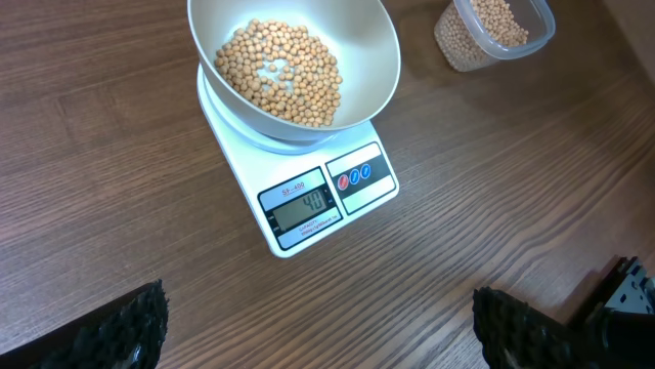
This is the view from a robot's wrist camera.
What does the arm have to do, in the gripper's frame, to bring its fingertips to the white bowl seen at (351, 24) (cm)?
2.2 cm to the right, 7.1 cm up, 27.3 cm forward.
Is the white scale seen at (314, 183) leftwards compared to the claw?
Yes.
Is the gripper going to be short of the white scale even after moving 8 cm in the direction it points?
Yes.
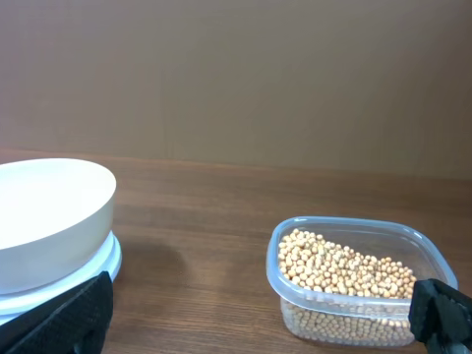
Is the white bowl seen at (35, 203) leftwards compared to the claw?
Yes.
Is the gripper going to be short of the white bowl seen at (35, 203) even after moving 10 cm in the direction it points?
Yes.
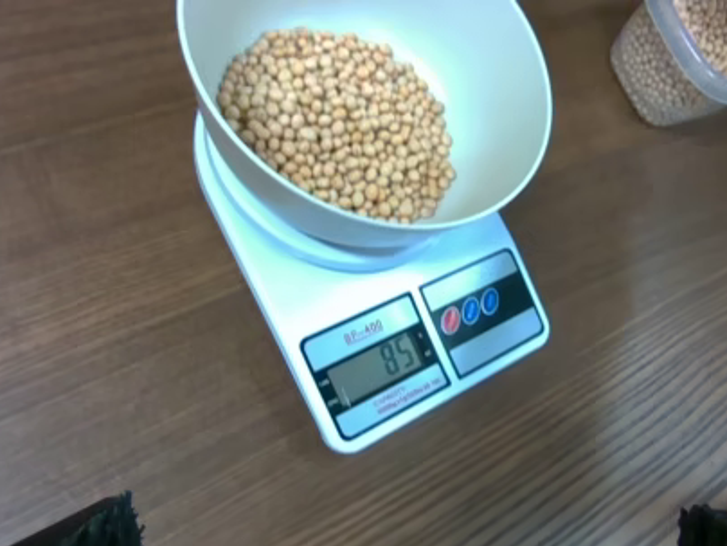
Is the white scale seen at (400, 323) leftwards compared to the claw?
Yes.
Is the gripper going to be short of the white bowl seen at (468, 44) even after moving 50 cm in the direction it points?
No.
